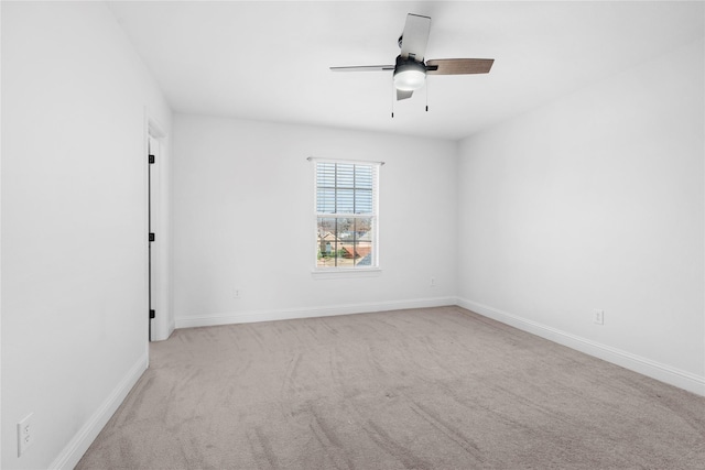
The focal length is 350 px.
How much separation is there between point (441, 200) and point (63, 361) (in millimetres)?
4839

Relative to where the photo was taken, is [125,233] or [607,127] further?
[607,127]

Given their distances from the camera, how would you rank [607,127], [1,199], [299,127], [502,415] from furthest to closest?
1. [299,127]
2. [607,127]
3. [502,415]
4. [1,199]

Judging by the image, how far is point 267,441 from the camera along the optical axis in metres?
2.00

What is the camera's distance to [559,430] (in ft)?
6.93

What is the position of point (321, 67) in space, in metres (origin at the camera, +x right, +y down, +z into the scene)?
(-0.27, -1.46, 3.08)

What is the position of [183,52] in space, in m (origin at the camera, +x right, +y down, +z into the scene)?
(-1.34, -1.45, 2.80)

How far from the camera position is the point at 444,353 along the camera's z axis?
3.43m

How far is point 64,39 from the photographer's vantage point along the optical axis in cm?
173

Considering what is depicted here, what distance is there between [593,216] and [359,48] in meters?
2.68

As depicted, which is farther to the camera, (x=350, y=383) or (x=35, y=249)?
(x=350, y=383)

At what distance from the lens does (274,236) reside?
466 cm

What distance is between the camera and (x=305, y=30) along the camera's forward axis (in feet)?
8.24

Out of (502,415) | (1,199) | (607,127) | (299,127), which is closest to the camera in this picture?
(1,199)

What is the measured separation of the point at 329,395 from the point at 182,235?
2.83 meters

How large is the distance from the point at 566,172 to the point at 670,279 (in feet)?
4.50

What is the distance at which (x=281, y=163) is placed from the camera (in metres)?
4.68

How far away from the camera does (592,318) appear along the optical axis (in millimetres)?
3422

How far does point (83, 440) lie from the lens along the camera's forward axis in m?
1.88

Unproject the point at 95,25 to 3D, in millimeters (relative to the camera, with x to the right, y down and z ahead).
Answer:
(-1496, -1217, 2055)

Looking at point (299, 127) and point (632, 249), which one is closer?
point (632, 249)

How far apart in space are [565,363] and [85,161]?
3.92 meters

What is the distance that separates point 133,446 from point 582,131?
14.5ft
